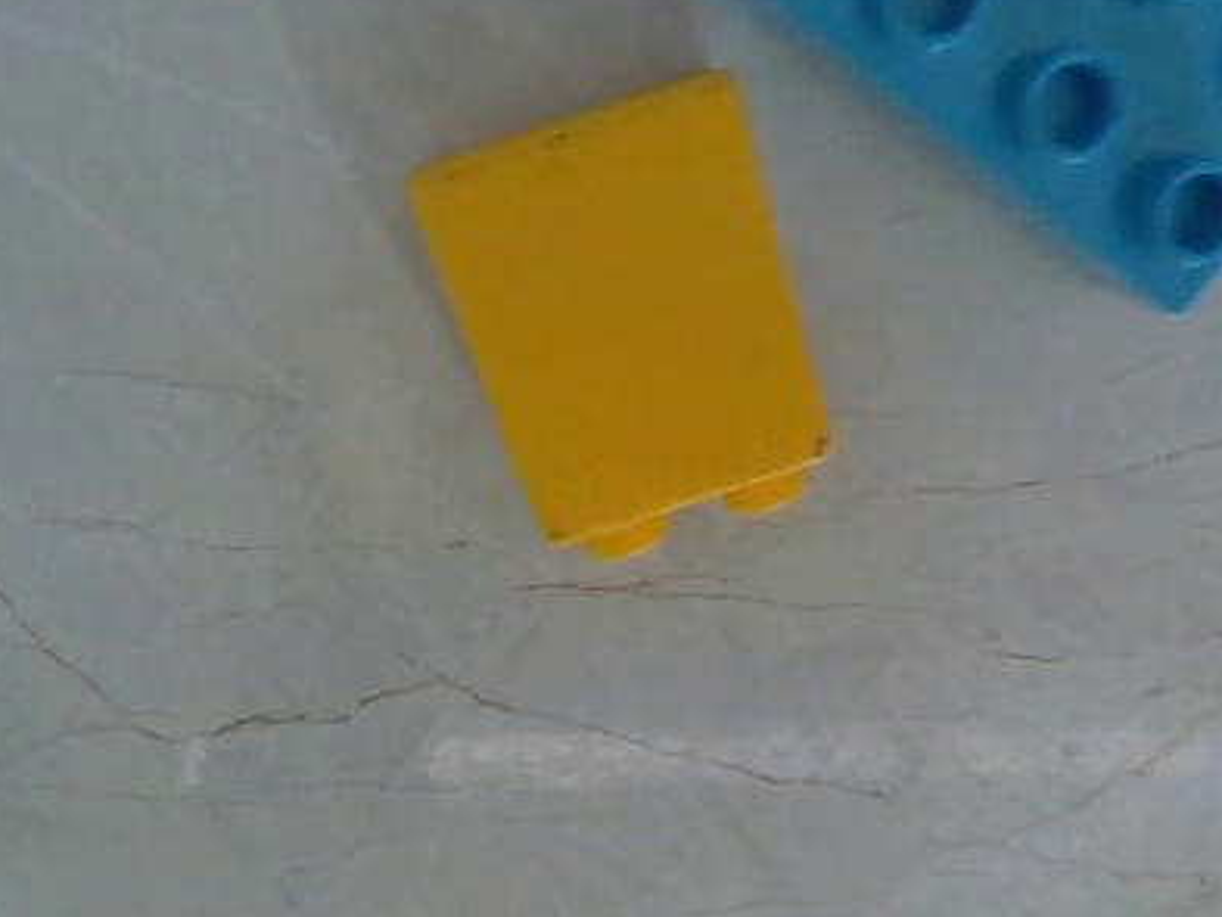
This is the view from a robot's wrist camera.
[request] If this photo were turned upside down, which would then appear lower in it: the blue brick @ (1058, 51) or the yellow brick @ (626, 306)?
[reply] the blue brick
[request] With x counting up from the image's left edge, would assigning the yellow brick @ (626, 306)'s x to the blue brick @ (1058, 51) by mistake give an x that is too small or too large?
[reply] too small
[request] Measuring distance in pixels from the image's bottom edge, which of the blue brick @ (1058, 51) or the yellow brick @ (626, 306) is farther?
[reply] the blue brick
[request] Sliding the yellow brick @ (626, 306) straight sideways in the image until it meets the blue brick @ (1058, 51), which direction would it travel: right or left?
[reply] right
